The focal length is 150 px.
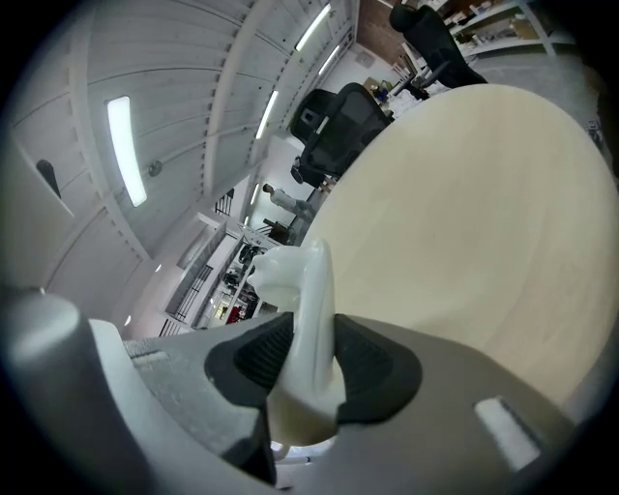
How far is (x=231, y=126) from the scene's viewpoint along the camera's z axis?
2303 millimetres

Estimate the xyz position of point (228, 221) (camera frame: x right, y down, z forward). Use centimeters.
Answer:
(-174.2, -44.4, 273.6)

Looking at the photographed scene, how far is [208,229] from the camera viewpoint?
645.6 centimetres

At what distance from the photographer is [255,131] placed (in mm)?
3341

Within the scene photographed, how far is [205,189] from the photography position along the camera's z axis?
2729mm

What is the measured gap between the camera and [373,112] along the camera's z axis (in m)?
0.529

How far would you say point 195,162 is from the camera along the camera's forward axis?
6.679 ft

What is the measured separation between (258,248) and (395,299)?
2546 mm

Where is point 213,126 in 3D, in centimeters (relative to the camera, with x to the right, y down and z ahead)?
(-166.8, -194.7, 175.4)

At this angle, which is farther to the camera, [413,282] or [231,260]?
[231,260]

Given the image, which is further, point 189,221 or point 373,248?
point 189,221

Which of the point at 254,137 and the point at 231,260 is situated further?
the point at 254,137

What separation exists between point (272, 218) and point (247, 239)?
11.942ft

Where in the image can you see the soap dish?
(312, 290)

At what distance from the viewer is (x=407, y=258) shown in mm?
191

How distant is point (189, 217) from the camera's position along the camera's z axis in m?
2.452

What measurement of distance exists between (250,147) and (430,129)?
4.789 m

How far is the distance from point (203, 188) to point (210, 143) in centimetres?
110.2
